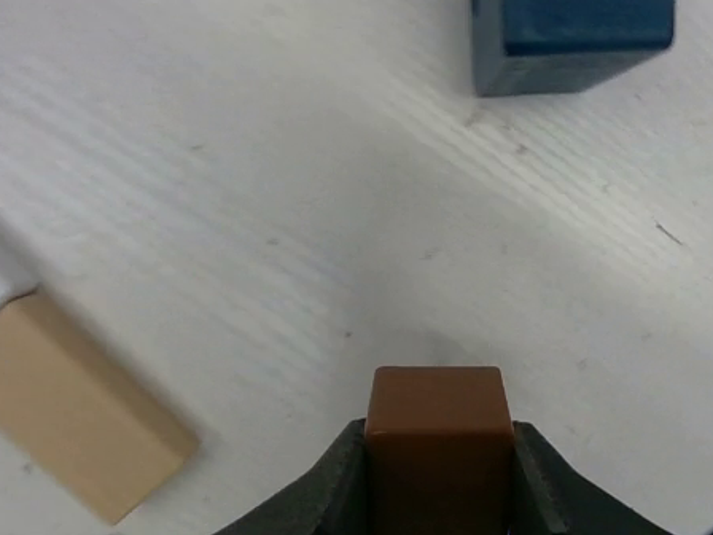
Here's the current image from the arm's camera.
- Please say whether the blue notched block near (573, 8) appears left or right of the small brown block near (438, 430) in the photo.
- Right.
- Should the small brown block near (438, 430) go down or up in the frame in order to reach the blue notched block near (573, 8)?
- Up.
